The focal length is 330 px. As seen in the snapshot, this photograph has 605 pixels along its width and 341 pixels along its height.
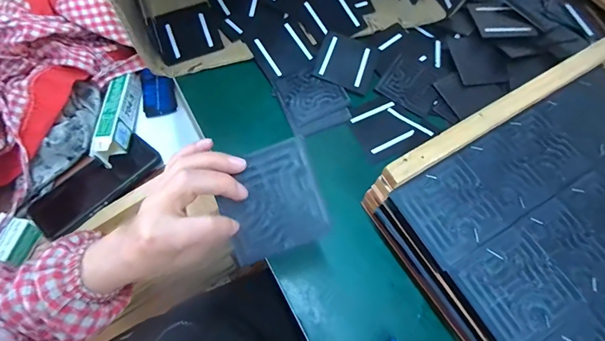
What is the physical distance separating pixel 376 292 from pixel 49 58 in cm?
55.8

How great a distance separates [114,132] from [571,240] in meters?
0.522

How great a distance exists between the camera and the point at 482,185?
30.5 cm

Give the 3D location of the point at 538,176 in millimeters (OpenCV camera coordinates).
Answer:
(220, 6, 309)

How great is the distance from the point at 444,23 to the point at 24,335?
2.029ft

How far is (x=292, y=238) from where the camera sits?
0.260 metres

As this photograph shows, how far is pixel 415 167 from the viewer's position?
298 millimetres

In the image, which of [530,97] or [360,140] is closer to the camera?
[530,97]

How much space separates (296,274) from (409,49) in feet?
1.137

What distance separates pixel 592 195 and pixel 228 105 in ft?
1.315

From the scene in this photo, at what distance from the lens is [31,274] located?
0.921 feet

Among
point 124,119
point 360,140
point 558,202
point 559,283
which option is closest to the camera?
point 559,283

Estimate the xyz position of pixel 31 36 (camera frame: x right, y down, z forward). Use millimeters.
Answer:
(-367, -181, 450)

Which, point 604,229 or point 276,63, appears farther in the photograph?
point 276,63

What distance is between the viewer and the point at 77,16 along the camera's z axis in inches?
19.47

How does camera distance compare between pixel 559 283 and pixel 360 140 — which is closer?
pixel 559 283

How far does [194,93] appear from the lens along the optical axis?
0.445 meters

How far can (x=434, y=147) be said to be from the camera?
1.003ft

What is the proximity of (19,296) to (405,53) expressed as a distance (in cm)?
50.5

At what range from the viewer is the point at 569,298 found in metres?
0.266

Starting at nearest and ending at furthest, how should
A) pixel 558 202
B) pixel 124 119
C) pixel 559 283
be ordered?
1. pixel 559 283
2. pixel 558 202
3. pixel 124 119

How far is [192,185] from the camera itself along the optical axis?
22.5cm

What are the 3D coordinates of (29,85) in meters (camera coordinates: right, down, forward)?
(-0.376, -0.117, 0.459)
